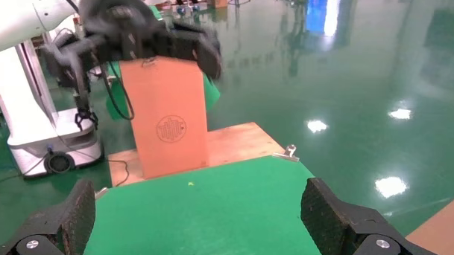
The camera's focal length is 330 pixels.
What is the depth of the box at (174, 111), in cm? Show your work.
Real size: about 37.1 cm
Opposite edges: (132, 120), (205, 106)
Apparent size = sqrt((205 - 132)^2 + (120 - 106)^2) = 74 px
Distance = focal length * real size / apparent size = 330 * 37.1 / 74 = 165.4 cm
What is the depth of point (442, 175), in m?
1.642
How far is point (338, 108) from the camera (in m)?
2.246
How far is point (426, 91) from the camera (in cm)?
233.7
